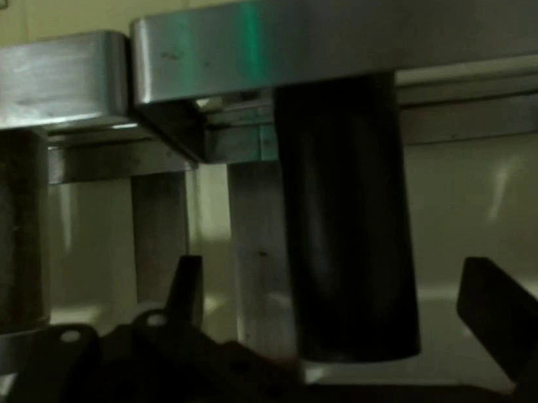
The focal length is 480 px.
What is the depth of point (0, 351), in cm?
15.9
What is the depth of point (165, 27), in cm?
13.4
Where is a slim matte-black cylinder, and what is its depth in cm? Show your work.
Location: (336, 115)
Edge pixels: (286, 226), (408, 214)
Size in the image = √((408 - 286)² + (226 - 214)²) = 123 px
Actual size ≈ 3.8 cm
Depth = focal length × actual size / size in the image = 480 × 3.8 / 123 = 14.8 cm
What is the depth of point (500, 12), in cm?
12.0
